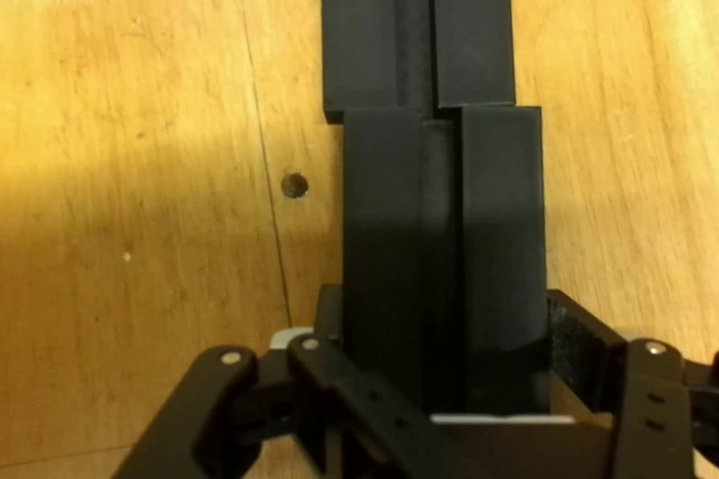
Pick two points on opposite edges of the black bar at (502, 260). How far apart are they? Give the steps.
Real size ≈ 2.5 cm
Edges: (463, 261), (545, 259)
Apparent size = √((545 - 463)² + (261 - 259)²) = 82 px
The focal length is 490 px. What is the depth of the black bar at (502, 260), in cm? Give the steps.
Distance = focal length × real size / apparent size = 490 × 2.5 / 82 = 14.9 cm
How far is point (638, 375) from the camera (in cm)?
10.2
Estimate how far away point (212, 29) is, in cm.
18.1
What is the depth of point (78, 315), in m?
0.173
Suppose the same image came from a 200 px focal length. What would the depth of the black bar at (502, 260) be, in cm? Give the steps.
Distance = focal length × real size / apparent size = 200 × 2.5 / 82 = 6.1 cm
